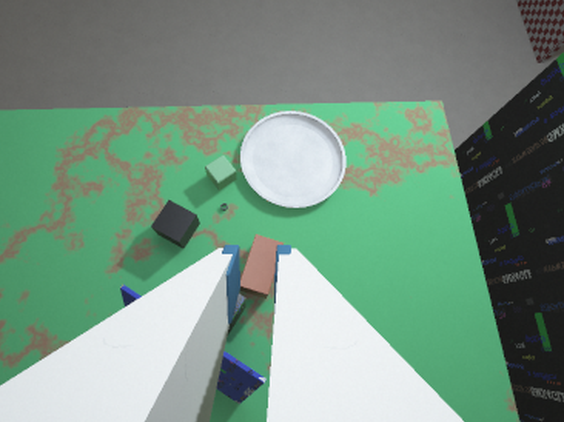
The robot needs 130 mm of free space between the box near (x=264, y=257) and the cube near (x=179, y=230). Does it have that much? no
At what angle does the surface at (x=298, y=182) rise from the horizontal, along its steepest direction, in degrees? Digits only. 0
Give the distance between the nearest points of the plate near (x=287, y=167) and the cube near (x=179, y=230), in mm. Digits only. 89
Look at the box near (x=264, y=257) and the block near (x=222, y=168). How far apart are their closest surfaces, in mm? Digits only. 93
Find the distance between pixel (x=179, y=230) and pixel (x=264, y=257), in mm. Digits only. 115
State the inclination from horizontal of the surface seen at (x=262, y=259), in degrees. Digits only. 0
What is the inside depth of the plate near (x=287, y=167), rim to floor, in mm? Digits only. 9
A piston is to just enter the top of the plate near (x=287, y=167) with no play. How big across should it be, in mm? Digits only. 150
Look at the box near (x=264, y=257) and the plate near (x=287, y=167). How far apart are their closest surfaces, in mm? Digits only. 60
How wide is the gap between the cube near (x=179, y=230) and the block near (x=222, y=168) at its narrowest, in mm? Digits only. 55
